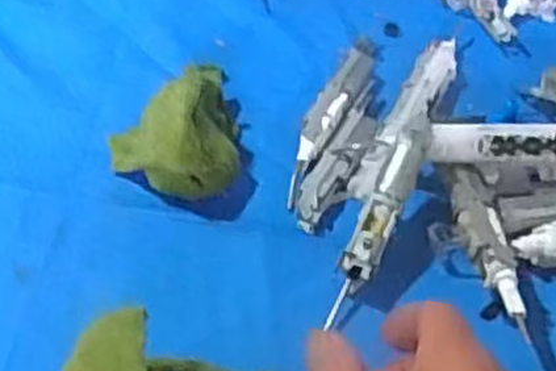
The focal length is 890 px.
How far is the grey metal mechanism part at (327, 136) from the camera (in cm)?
52.9
